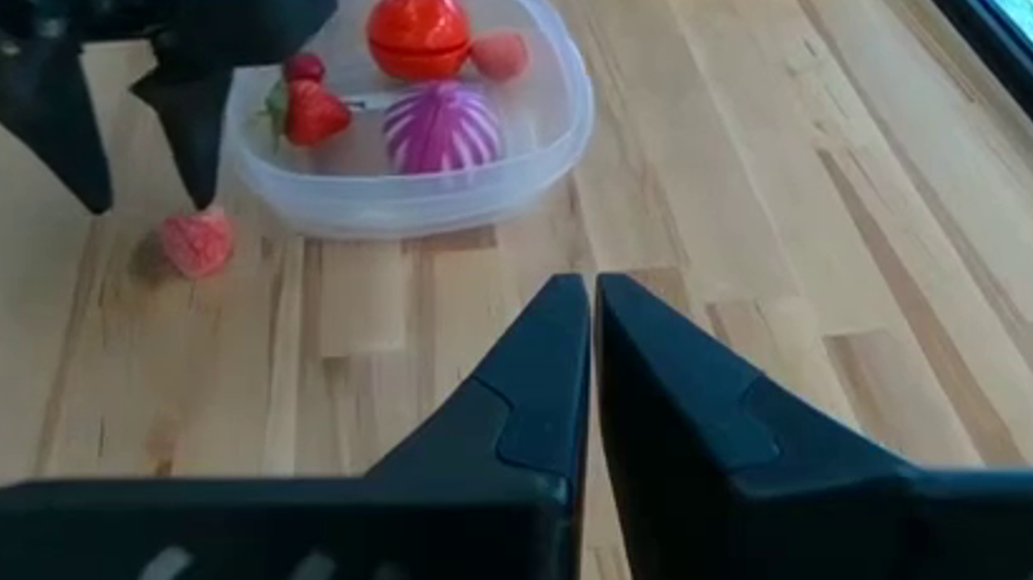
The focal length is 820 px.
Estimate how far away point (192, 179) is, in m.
0.34
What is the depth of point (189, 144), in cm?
32.8
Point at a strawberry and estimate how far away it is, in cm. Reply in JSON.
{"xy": [307, 111], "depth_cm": 38.0}
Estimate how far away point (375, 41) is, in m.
0.43
